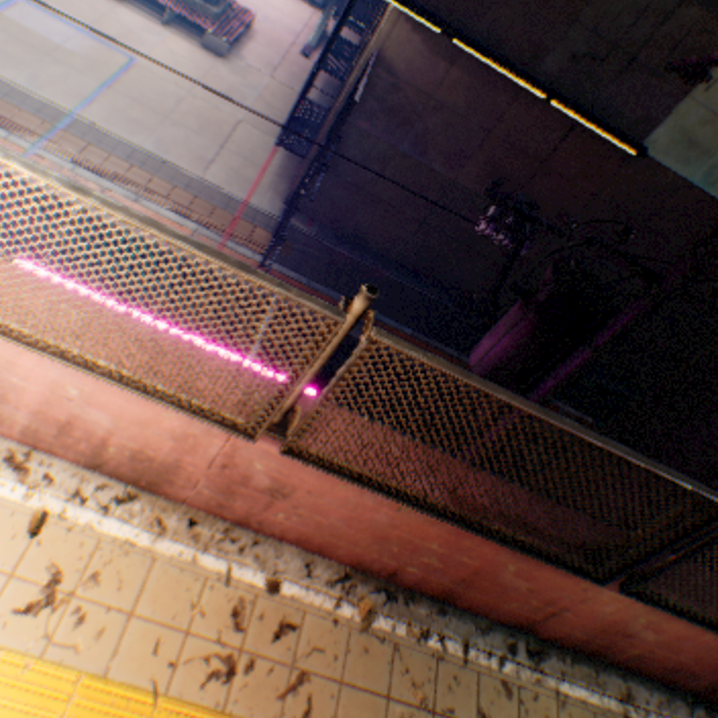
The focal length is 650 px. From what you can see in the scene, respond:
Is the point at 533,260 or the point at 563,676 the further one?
the point at 533,260

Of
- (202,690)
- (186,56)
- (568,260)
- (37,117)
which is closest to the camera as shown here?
(202,690)

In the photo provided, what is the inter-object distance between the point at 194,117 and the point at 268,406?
15.1m

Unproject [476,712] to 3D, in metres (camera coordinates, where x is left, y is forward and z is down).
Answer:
(-0.84, 4.89, 2.36)

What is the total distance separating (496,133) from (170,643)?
12.5 meters

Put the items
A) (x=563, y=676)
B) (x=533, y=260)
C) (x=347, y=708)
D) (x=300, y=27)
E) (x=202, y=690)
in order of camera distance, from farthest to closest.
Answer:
(x=300, y=27) > (x=533, y=260) > (x=563, y=676) > (x=347, y=708) > (x=202, y=690)

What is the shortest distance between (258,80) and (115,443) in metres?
17.3

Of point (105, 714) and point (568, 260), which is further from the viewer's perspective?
point (568, 260)

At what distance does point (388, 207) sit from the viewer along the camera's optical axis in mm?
15902

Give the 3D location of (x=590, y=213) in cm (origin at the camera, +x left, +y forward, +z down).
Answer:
(-563, 1499, -358)

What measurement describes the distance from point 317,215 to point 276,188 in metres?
1.29

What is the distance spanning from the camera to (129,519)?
454 cm

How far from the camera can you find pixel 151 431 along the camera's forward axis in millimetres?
4136

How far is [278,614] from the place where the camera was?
15.2 ft

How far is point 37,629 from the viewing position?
404 cm

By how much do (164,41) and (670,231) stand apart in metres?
14.7

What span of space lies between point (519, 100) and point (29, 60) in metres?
11.4

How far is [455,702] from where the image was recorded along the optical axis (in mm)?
4861

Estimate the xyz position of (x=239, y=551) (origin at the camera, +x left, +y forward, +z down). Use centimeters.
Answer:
(76, 473, 122)

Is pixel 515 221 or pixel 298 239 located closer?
pixel 515 221

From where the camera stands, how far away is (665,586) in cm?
491

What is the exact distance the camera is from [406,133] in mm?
14294

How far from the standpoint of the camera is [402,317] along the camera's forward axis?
1610 centimetres
